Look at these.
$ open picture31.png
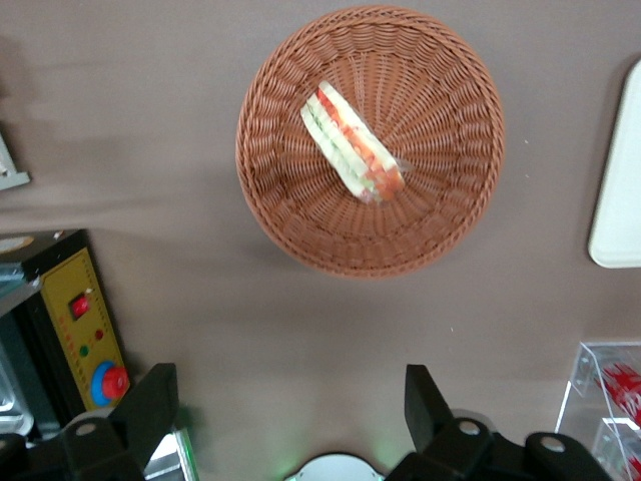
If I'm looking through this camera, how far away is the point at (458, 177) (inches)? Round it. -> 18 inches.
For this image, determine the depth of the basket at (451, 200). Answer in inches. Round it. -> 19 inches.
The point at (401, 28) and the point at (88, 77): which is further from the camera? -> The point at (88, 77).
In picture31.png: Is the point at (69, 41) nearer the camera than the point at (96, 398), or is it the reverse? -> The point at (69, 41).
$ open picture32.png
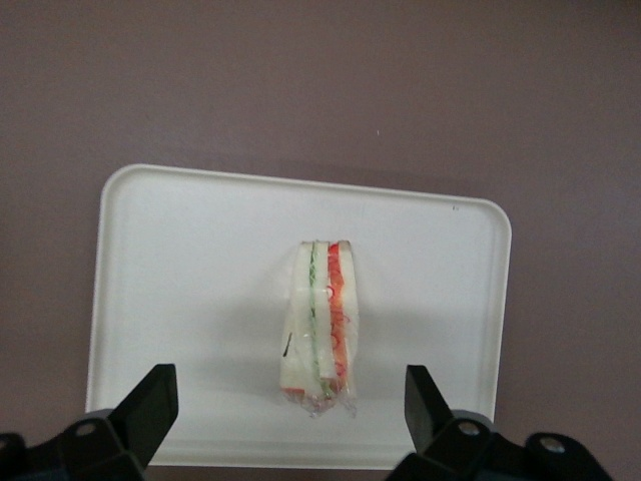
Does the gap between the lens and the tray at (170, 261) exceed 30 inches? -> No.
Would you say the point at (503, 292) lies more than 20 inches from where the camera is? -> No.
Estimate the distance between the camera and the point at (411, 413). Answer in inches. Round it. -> 5 inches.
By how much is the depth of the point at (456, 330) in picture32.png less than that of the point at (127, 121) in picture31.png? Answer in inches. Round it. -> 4 inches.
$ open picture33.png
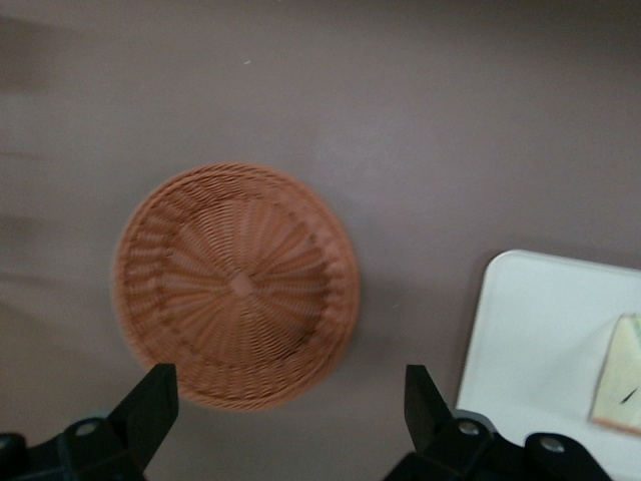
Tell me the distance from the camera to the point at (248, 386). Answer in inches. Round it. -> 19 inches.
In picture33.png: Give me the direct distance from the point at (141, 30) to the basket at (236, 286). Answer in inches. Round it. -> 14 inches.
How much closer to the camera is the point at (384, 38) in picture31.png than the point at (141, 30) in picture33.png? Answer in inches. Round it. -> 3 inches.
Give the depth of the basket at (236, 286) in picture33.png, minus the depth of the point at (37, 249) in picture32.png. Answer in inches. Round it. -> 6 inches.
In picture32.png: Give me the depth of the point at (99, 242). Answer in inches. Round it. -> 13 inches.
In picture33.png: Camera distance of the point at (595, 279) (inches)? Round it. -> 19 inches.
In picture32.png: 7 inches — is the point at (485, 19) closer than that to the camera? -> No.
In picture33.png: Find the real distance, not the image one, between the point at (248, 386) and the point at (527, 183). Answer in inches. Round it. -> 17 inches.
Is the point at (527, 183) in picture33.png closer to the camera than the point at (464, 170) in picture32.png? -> No.
